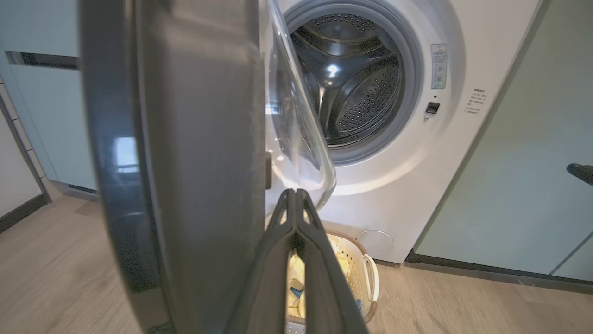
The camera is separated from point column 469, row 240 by 0.583 m.
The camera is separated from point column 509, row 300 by 0.631 m.
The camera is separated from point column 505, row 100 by 0.402 m.
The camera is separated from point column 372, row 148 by 0.513 m.
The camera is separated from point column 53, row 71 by 0.534 m.
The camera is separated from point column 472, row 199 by 0.517 m.
